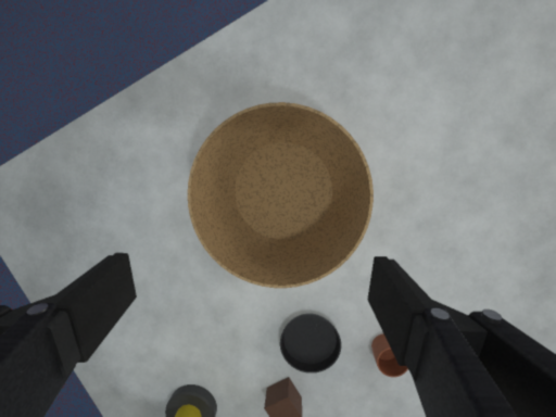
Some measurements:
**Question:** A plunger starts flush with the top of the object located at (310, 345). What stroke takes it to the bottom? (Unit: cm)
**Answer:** 1.4 centimeters

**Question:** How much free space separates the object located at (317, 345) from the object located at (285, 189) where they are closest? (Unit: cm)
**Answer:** 11.0 centimeters

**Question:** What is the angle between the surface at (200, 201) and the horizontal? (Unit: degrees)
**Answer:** 87°

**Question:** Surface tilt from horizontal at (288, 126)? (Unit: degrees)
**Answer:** 76°

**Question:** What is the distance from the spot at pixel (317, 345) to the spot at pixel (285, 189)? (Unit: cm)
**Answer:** 27.4 centimeters

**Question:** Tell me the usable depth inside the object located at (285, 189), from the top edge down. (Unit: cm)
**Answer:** 12.6 centimeters

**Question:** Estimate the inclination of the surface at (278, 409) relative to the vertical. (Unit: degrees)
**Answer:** 89°

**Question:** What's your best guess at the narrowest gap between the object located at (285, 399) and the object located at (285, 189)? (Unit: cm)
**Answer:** 22.4 centimeters

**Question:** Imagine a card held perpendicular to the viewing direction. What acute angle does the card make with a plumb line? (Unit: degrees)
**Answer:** 82°

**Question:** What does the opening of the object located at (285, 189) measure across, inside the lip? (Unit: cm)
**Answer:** 20.7 centimeters

